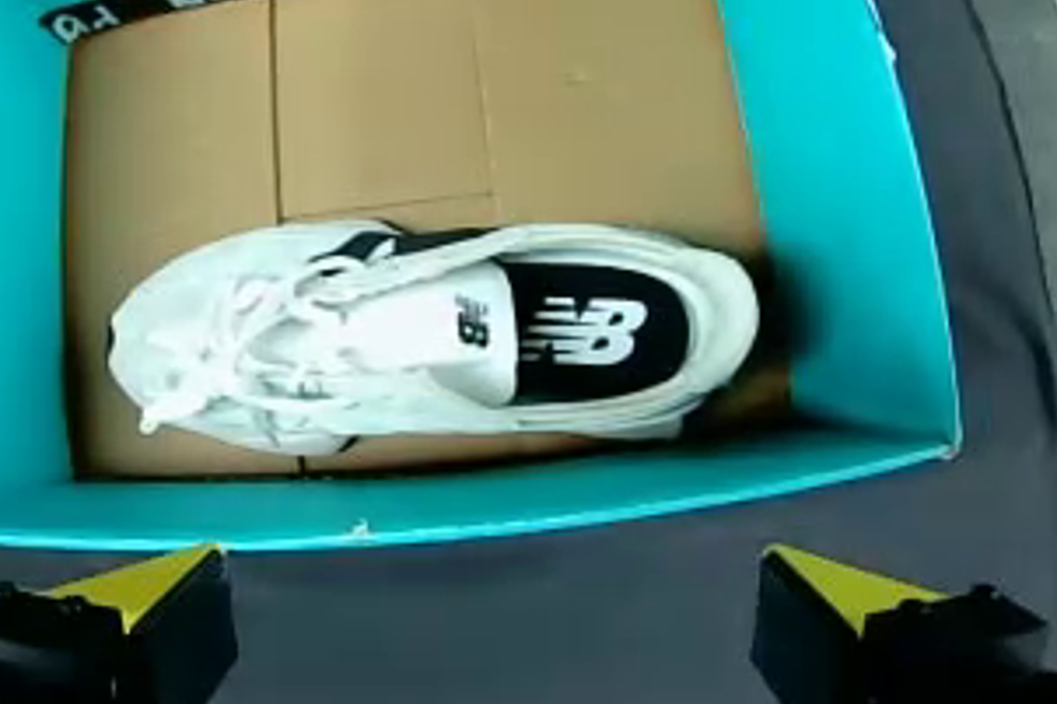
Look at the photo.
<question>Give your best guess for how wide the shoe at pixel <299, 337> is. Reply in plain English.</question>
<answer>The shoe at pixel <299, 337>: about 77 millimeters.</answer>
